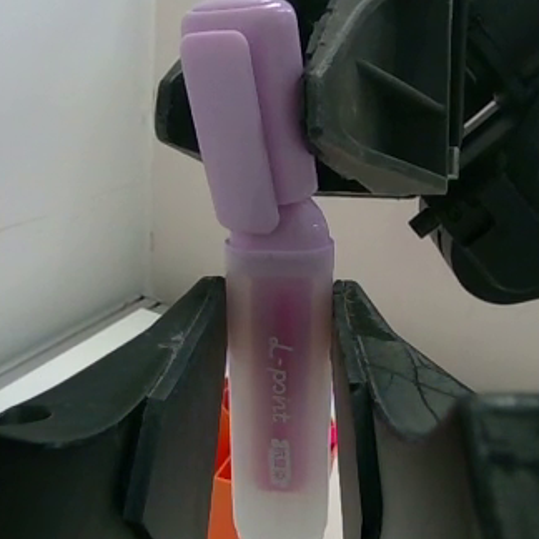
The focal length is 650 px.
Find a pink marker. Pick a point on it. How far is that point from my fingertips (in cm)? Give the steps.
Where the fingertips would meet: pixel (276, 292), depth ≈ 14.9 cm
Pink marker: pixel (240, 50), depth ≈ 11.8 cm
Forward = object depth - fingertip depth = 11.8 - 14.9 = -3.1 cm
Right of the fingertips ≈ -0.5 cm
Down from the fingertips ≈ -4.7 cm
Straight-line distance = √(forward² + right² + down²) = √((-3.1)² + (-0.5)² + (-4.7)²) = 5.7 cm
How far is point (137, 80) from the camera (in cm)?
88.8
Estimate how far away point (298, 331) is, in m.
0.138
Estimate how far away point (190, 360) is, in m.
0.099
